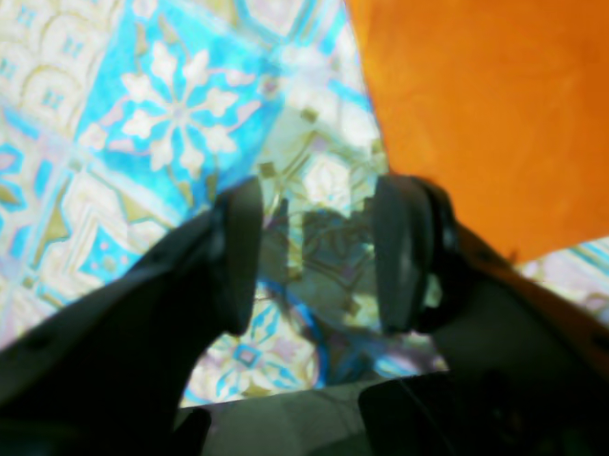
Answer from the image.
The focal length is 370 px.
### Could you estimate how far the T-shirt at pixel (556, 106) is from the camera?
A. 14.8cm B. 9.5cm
A

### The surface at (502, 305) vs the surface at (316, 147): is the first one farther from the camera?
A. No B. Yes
A

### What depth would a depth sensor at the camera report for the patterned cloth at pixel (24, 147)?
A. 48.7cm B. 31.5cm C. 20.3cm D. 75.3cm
C

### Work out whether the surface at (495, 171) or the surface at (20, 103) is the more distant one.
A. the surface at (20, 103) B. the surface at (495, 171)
A

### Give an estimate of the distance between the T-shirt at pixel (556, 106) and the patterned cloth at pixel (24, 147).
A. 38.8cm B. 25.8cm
B

